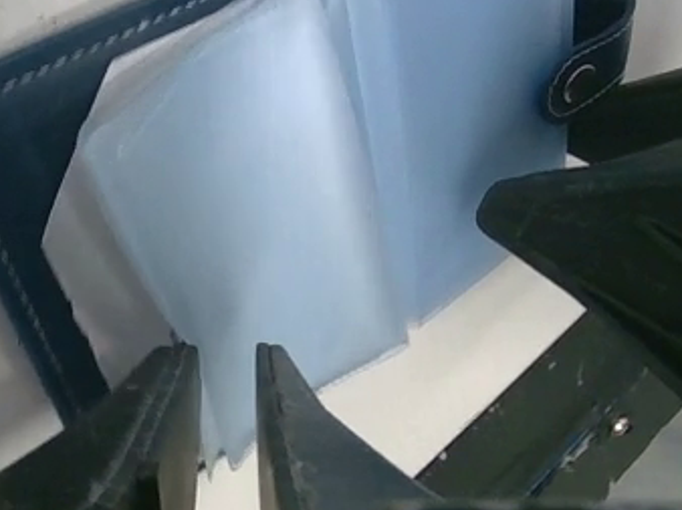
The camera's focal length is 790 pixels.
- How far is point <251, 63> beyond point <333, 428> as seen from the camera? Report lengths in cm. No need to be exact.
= 4
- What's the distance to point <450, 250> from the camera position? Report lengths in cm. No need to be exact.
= 21
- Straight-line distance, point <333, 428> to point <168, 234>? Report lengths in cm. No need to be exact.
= 6
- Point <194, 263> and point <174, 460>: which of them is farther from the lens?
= point <194, 263>
